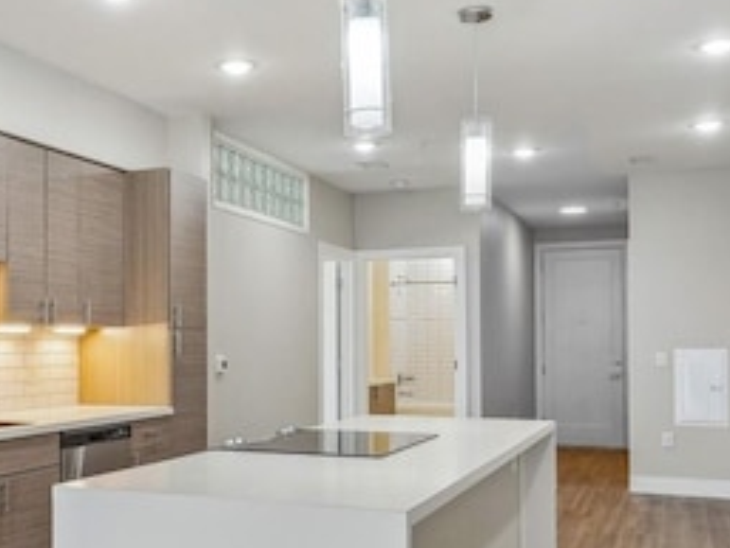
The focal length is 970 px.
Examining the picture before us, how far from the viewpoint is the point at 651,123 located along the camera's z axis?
21.0 ft

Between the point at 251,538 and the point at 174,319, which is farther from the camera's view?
the point at 174,319

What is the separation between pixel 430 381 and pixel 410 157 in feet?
13.7

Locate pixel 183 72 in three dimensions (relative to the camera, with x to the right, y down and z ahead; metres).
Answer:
(-0.91, -1.00, 4.79)

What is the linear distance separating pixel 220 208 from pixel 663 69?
2.53 metres

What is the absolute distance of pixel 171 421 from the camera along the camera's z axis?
4985mm

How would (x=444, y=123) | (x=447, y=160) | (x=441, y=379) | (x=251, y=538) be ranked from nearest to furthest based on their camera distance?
(x=251, y=538) → (x=444, y=123) → (x=447, y=160) → (x=441, y=379)

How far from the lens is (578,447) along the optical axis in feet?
38.0

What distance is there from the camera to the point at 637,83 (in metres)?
5.43

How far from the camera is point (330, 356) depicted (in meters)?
8.12

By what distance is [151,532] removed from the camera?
7.13 ft

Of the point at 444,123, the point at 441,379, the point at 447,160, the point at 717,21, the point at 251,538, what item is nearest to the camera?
the point at 251,538

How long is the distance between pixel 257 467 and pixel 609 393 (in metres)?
9.44

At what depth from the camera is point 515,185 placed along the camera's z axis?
8596mm

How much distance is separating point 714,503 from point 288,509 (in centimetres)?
632

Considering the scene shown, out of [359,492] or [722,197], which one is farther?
[722,197]

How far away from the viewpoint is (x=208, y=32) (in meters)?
4.22

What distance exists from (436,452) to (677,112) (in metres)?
3.79

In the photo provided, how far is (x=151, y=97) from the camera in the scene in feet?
17.2

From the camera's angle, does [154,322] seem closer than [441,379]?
Yes

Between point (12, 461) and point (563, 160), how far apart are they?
16.2 ft

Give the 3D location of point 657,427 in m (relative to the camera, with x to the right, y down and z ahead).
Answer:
(2.28, 1.24, 8.09)

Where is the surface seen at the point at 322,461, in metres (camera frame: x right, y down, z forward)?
(-0.13, 0.54, 2.74)
